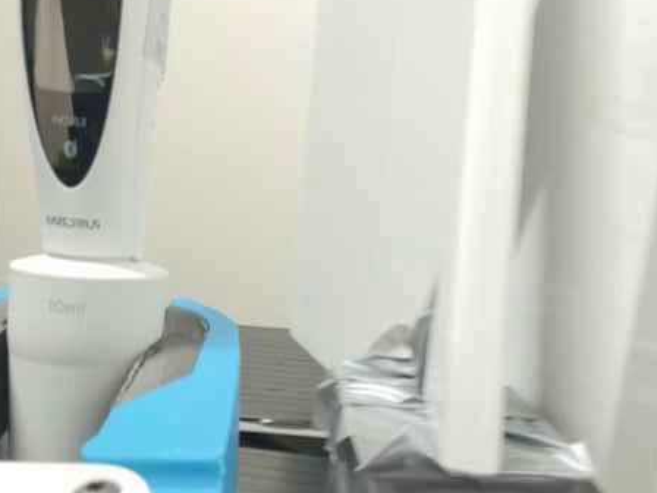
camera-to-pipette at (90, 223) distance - 10.7 cm
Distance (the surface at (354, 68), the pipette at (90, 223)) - 38.9 cm
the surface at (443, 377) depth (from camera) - 23.3 cm
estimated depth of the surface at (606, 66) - 26.9 cm
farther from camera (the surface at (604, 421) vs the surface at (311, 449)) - the surface at (311, 449)
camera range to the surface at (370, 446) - 23.6 cm
